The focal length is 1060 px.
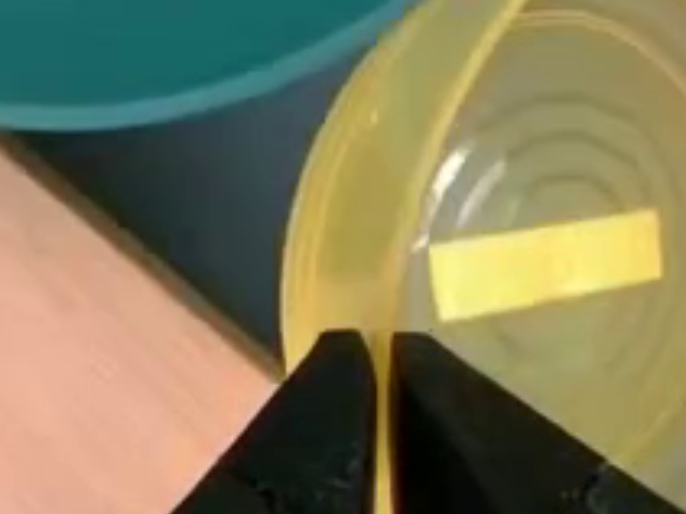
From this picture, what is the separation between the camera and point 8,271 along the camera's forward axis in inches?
5.89

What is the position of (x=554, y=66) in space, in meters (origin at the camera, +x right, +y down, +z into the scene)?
(0.029, -0.027, 0.147)

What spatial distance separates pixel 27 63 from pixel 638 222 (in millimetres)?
91

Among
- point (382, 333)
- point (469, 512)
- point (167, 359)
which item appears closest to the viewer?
point (469, 512)

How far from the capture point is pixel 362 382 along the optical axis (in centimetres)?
9.3

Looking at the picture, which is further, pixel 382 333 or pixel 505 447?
pixel 382 333

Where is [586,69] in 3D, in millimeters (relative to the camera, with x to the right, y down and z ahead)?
(34, -26, 149)

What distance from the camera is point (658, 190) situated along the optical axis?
0.158m

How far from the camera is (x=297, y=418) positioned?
0.278ft

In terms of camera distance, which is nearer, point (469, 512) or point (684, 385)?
point (469, 512)

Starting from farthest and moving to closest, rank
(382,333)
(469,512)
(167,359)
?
(167,359)
(382,333)
(469,512)

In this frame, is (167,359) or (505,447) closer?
(505,447)

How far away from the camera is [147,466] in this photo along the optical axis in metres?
0.159

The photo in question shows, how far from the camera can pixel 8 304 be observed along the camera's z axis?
0.151 metres

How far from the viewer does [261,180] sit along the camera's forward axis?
7.76 inches

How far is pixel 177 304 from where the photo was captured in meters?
0.155

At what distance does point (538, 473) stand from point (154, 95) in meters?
0.076

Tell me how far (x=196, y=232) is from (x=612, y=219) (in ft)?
0.257

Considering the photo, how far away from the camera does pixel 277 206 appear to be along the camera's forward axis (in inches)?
7.82

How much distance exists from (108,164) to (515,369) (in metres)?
0.084

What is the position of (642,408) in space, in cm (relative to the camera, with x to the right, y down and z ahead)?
(4.5, 2.3, 16.4)

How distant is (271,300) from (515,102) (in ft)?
0.240

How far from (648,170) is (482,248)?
28 mm
